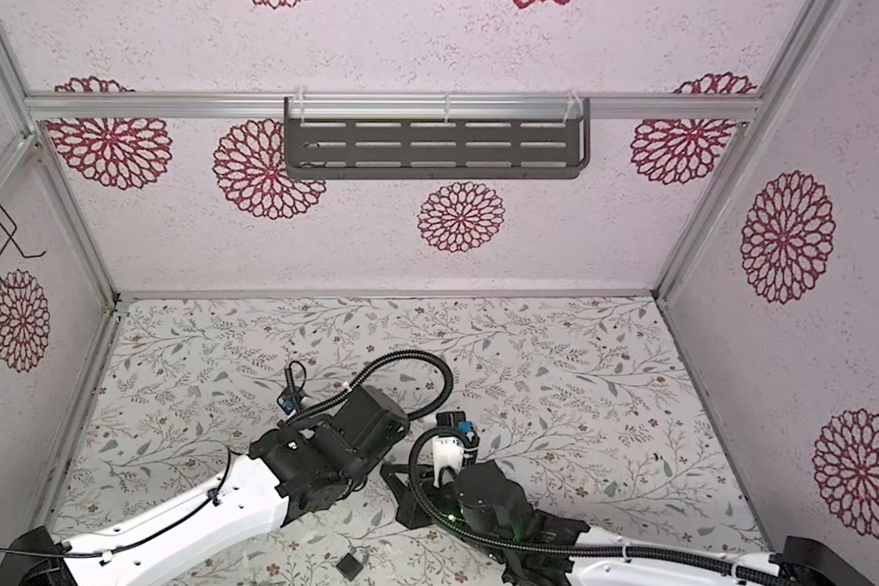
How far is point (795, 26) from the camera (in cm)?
86.3
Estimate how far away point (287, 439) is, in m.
0.571
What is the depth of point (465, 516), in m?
0.634
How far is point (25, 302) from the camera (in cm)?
98.8
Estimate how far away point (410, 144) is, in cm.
95.4
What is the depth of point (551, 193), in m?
1.105
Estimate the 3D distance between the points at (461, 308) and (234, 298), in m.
0.476
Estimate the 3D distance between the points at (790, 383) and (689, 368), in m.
0.243
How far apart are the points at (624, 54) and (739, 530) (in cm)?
75.9
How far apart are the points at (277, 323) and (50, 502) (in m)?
0.511
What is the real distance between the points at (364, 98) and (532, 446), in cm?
64.3
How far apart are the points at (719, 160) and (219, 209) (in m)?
0.918
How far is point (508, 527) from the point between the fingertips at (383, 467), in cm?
22.9
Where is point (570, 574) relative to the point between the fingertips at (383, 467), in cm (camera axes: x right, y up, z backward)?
17.6, -6.1, 22.6
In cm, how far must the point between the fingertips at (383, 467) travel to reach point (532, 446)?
33.3
